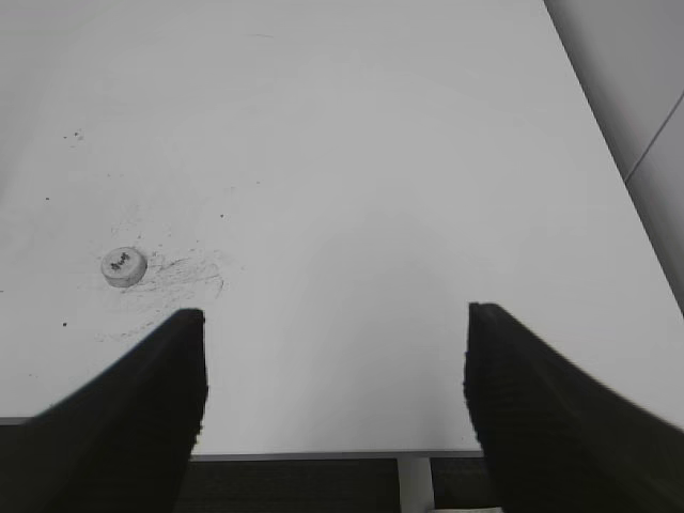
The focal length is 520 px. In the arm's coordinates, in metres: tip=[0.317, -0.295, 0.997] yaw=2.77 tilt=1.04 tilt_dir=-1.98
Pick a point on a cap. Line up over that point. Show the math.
Cap: at (124, 265)
Spot straight below the gripper: (313, 506)
Gap right in the picture ≈ -0.138 m
Gap up in the picture ≈ 0.160 m
Picture right, in the arm's axes = (cos(yaw), sin(yaw)) = (cos(2.77), sin(2.77)) = (-0.932, 0.363)
Picture up, in the arm's axes = (-sin(yaw), cos(yaw)) = (-0.363, -0.932)
Move = gap right × picture right + gap up × picture up = -0.138 × (-0.932, 0.363) + 0.160 × (-0.363, -0.932) = (0.071, -0.199) m
Goal = tip + move = (0.317, -0.295) + (0.071, -0.199) = (0.388, -0.494) m
Distance to move = √(0.071² + (-0.199)²) = 0.211 m
Lined up already (within 0.02 m)? 0.211 ≥ 0.02, so no
